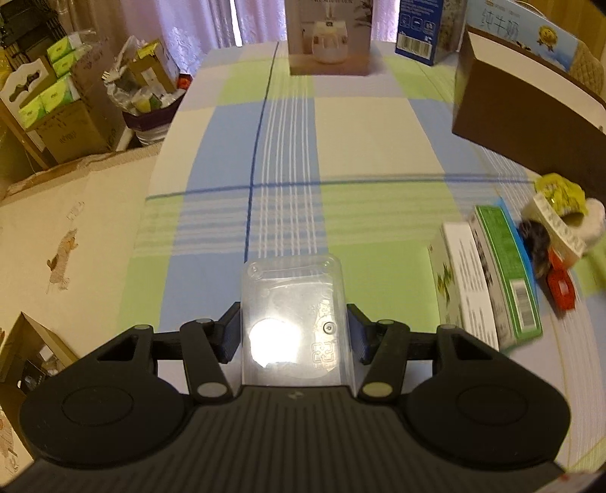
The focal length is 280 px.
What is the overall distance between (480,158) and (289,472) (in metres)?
0.389

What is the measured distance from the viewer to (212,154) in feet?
1.055

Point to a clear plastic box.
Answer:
[294,322]

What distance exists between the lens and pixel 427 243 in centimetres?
24.4

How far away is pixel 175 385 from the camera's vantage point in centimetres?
18.4

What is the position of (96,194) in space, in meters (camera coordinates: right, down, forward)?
(-0.607, -0.142, 0.700)

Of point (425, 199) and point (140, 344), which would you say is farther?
point (425, 199)

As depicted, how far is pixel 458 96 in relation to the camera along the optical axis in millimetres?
328

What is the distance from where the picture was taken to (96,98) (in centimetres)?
72.4

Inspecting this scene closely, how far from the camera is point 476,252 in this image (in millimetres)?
189

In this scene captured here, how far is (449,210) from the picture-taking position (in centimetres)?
26.3

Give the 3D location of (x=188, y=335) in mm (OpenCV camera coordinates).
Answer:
(-37, 32, 88)

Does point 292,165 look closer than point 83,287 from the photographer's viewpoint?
Yes

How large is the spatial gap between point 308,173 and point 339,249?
0.097 meters

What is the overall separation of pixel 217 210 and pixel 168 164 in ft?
0.367

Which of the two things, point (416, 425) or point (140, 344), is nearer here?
point (416, 425)

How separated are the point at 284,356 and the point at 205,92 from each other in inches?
17.25

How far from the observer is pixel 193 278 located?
9.35 inches
